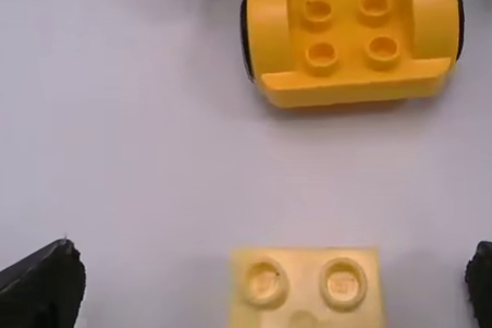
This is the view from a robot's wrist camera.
How do I get my jaws over to the studded block at (305, 311)? Need all three directions. Give it in cm.
=> right 1 centimetre, down 0 centimetres and back 1 centimetre
